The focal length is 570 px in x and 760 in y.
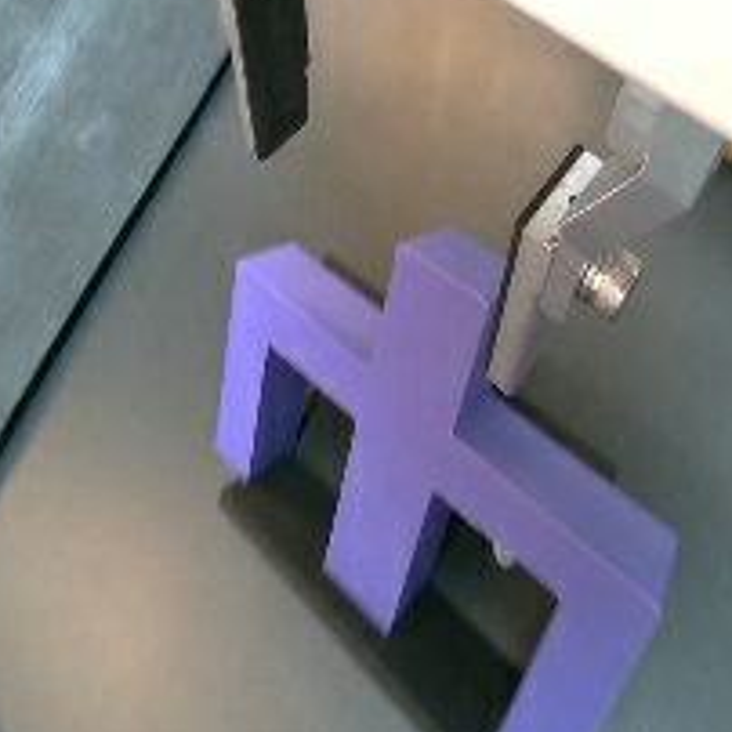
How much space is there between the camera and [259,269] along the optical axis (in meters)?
0.204

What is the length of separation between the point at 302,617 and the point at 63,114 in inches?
9.30

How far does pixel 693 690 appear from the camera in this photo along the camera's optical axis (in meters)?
0.198

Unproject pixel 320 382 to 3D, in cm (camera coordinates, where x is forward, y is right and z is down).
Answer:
(19.4, -1.6, 0.4)

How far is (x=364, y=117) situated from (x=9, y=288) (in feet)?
0.666

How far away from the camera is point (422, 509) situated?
0.180 meters

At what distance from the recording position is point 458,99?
28.2 cm

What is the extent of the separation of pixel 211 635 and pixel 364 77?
22.3 centimetres

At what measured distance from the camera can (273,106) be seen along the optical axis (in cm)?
15.7

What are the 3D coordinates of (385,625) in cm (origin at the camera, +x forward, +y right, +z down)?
(20.1, 0.7, 6.8)

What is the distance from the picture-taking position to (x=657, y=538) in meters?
0.162

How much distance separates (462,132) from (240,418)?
150 mm

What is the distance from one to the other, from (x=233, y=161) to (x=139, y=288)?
0.246 ft

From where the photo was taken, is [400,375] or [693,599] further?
[693,599]

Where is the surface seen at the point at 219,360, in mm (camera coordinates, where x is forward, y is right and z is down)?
(285, -74, -2)

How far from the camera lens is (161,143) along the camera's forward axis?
0.316 metres

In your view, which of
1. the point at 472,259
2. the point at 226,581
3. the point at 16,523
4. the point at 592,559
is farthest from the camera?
the point at 16,523

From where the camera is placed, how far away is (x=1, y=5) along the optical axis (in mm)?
286

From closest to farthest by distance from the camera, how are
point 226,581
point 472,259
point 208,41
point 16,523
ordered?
point 472,259, point 226,581, point 16,523, point 208,41

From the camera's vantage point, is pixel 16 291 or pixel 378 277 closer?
pixel 378 277

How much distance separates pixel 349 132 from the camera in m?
0.296

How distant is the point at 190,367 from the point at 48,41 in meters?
0.154

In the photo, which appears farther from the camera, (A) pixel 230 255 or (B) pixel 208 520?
(A) pixel 230 255
